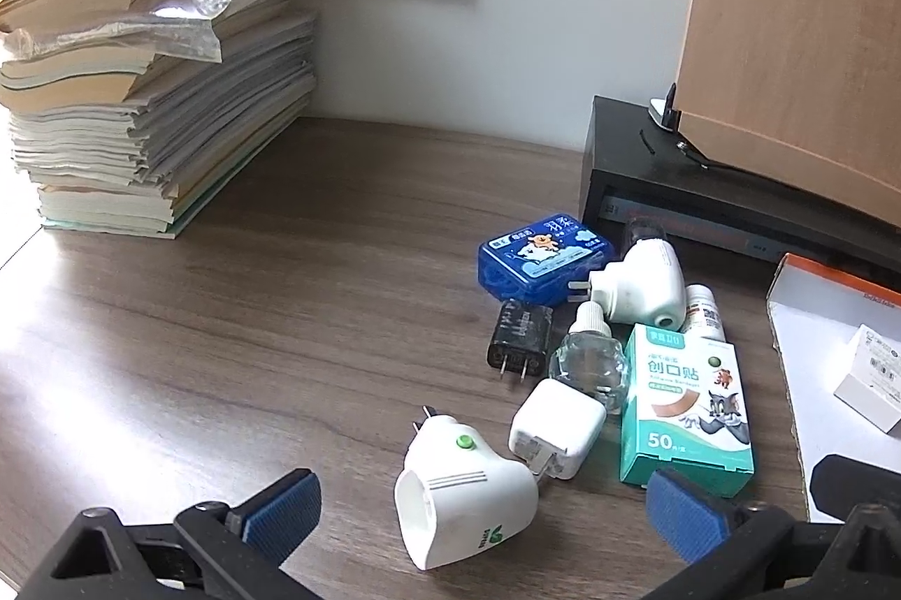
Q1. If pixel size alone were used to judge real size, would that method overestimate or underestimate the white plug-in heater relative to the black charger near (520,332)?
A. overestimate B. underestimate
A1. A. overestimate

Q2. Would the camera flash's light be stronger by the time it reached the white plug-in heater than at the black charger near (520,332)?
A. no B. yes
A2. B. yes

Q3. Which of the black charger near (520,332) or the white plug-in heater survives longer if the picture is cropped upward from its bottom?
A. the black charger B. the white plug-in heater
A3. A. the black charger

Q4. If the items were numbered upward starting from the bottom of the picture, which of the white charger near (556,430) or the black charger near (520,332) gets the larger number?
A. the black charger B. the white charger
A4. A. the black charger

